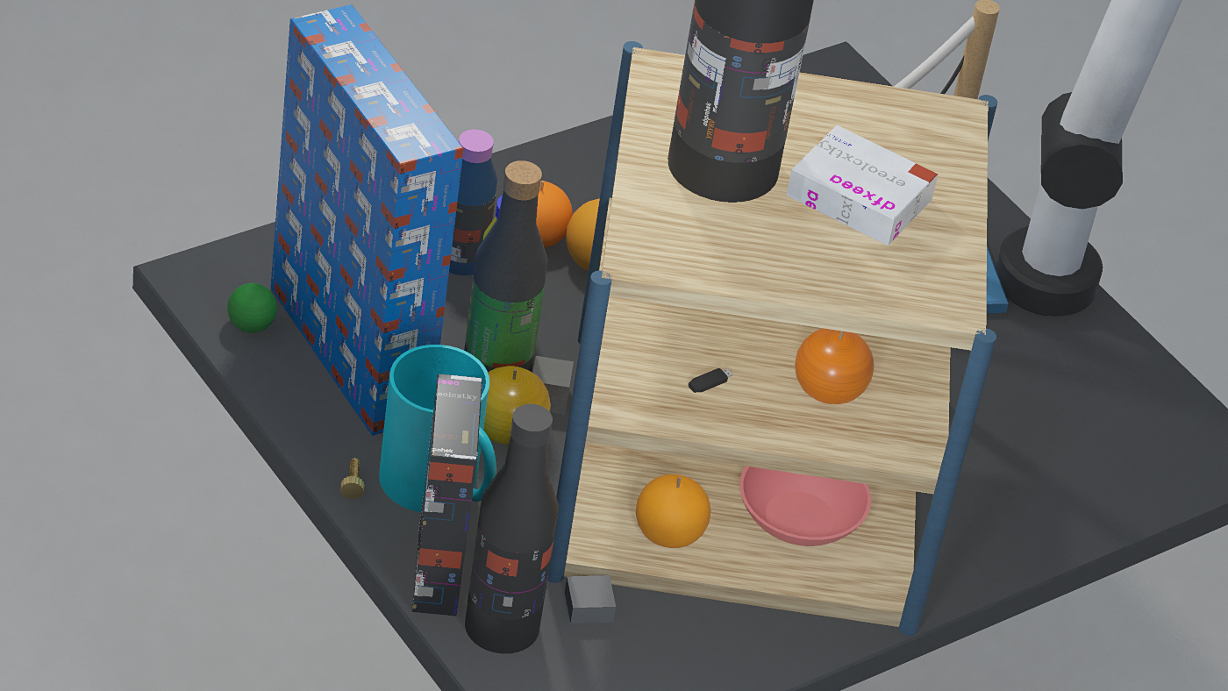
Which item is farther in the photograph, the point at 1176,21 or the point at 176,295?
the point at 1176,21

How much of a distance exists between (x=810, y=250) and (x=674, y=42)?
5.932 ft

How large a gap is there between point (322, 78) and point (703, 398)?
405 millimetres

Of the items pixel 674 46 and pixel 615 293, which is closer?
pixel 615 293

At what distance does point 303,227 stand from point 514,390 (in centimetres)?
23.0

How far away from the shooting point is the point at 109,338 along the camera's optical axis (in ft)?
12.612

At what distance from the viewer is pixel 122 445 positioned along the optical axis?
372.2cm

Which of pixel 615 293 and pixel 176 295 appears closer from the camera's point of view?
pixel 615 293

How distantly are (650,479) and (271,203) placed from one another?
1.319m

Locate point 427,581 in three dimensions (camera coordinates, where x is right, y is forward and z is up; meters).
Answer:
(-0.147, 2.693, -0.187)

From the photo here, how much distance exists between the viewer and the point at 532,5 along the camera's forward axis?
440.2 centimetres

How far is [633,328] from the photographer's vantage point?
2.743 meters

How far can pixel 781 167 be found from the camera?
2672 mm

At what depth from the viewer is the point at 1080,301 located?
3073mm

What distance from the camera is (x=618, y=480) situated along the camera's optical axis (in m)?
2.832

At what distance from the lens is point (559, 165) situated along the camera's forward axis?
3154 mm

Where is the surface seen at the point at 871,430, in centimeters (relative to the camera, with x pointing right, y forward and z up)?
(20.3, 268.8, -6.7)
